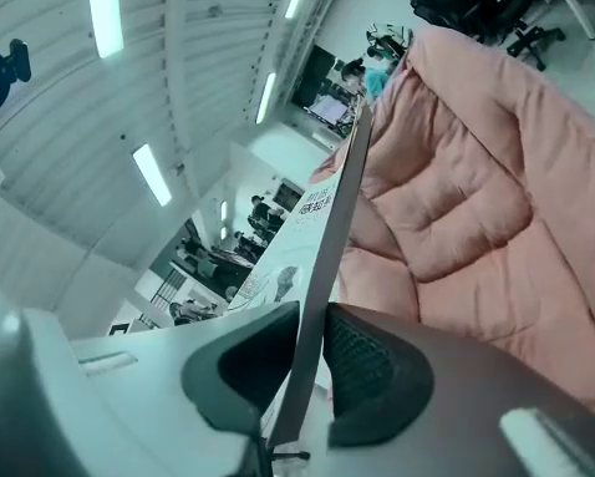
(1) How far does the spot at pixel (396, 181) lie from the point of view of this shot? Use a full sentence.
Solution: Along the camera's viewing axis, the spot at pixel (396, 181) is 0.48 meters out.
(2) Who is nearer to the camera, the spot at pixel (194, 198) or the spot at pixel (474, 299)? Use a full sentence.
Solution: Of the spot at pixel (194, 198) and the spot at pixel (474, 299), nearest the camera position is the spot at pixel (474, 299).
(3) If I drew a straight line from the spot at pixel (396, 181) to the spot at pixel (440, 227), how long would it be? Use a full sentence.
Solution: The actual distance between the spot at pixel (396, 181) and the spot at pixel (440, 227) is close to 0.18 meters.
